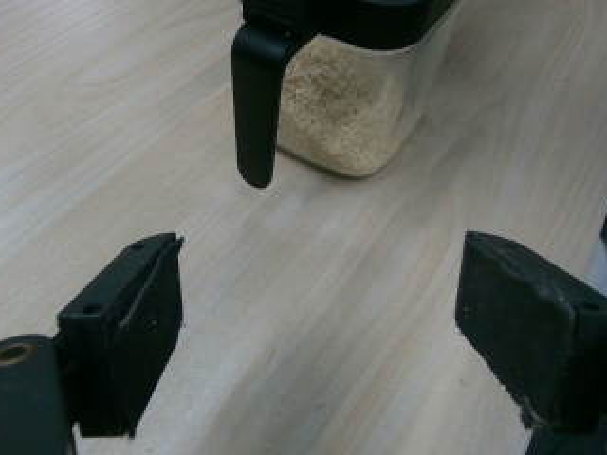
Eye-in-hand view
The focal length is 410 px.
- Pick the farther one: the spot at 42,133 or the spot at 570,340.
- the spot at 42,133
- How much distance separates the camera from the spot at 103,182?
- 7.3 in
- Answer this for the image: the spot at 310,74 closer to the camera than the spot at 410,114?
- yes
- In terms of distance from the camera, does the spot at 192,88 exceed the spot at 598,374?
- yes
